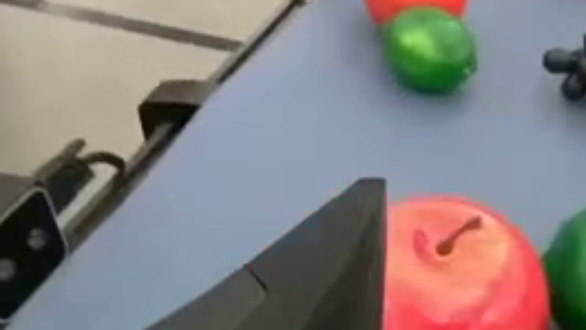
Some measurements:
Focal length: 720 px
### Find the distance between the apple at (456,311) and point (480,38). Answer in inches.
Approximately 11.8 in.

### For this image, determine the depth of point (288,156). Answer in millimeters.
Approximately 393 mm.

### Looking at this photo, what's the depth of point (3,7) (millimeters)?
Approximately 2335 mm.

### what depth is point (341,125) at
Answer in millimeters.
Approximately 415 mm.

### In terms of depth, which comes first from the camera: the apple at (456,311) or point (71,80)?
The apple at (456,311).

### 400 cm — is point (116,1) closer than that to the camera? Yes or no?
Yes.

